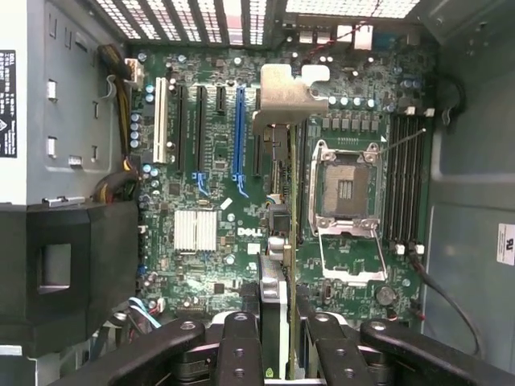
Any idea how far the finned silver heatsink seen at 194,227 is from the motherboard seen at 215,189?
A: 2.2 cm B: 4.5 cm C: 9.6 cm
B

I'd like to know the width of the finned silver heatsink seen at 194,227.
A: 4.4 cm B: 2.2 cm
A

